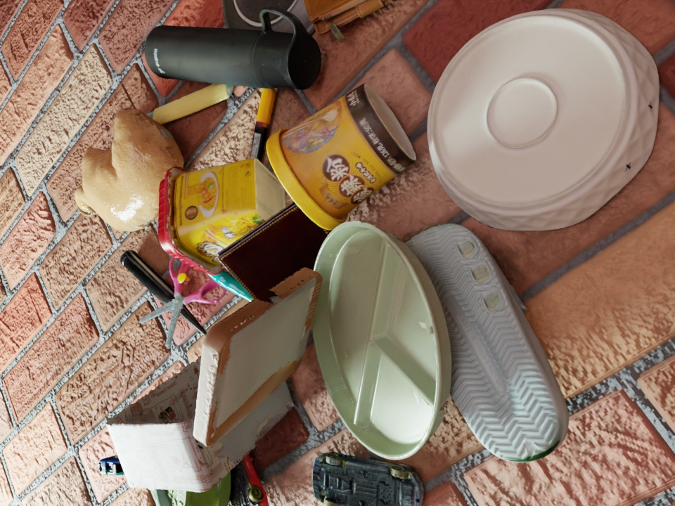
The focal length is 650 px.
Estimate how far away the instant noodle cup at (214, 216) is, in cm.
75.3
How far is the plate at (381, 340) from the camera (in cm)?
62.6
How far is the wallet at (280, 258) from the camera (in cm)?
71.0
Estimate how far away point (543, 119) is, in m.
0.559
